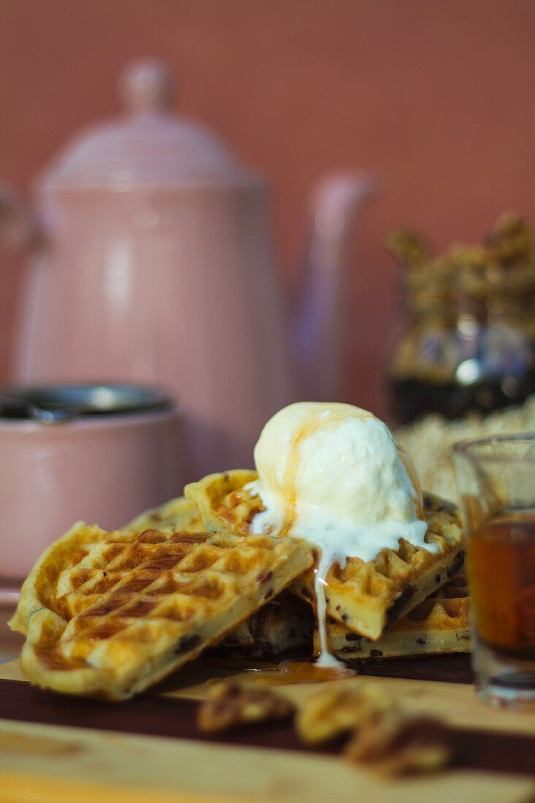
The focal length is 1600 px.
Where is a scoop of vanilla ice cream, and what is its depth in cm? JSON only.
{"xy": [336, 482], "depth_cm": 50.4}
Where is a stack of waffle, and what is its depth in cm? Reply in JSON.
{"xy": [226, 593], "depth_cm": 47.5}
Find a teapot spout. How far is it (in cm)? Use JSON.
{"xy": [328, 284], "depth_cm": 77.7}
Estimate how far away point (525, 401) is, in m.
0.726
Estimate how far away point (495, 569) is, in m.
0.453
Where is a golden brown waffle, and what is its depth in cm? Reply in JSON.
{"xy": [141, 602], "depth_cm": 48.8}
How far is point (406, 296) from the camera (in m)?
0.770
